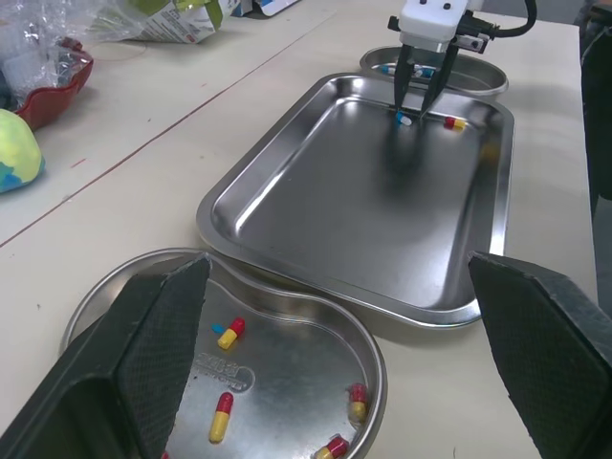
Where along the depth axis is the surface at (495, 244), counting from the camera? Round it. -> roughly 25cm
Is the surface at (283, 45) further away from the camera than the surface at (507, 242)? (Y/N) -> Y
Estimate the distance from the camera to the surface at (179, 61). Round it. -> roughly 51cm
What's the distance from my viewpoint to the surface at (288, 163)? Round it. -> roughly 35cm
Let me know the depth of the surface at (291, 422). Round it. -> roughly 19cm
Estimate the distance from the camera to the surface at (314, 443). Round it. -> roughly 19cm
